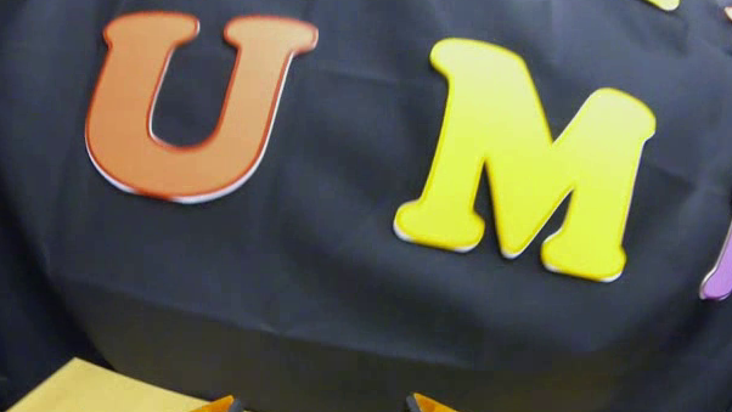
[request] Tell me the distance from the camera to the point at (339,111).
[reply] 45.2 centimeters
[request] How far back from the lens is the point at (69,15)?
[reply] 37.8 centimeters
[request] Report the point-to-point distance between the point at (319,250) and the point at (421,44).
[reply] 31.9 centimeters
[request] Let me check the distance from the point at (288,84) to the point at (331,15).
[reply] 12.2 centimeters
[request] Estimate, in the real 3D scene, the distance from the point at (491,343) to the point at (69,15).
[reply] 80.3 centimeters
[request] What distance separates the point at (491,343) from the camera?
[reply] 46.5 centimeters
